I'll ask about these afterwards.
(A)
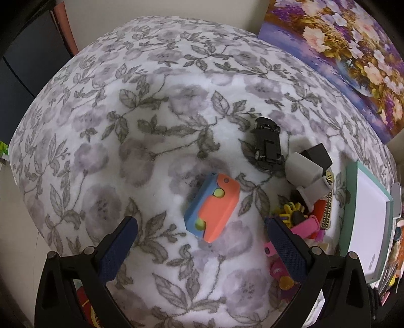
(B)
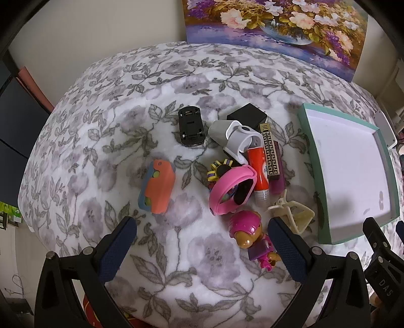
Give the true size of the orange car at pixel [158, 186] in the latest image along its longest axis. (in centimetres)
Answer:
6.8 cm end to end.
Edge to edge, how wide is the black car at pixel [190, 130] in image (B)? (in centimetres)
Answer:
Approximately 3.4 cm.
